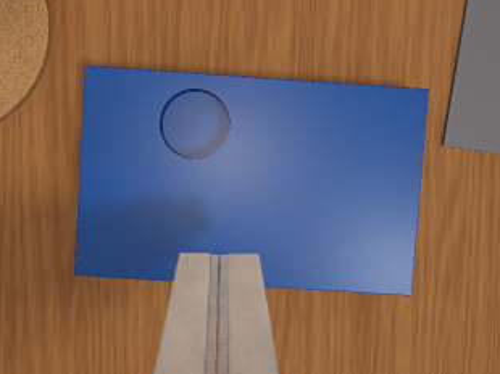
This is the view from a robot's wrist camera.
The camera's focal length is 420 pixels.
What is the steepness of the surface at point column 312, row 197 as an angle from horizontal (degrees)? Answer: 0°.
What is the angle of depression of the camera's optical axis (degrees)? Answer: 83°.
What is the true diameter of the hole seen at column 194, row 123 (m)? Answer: 0.03 m.
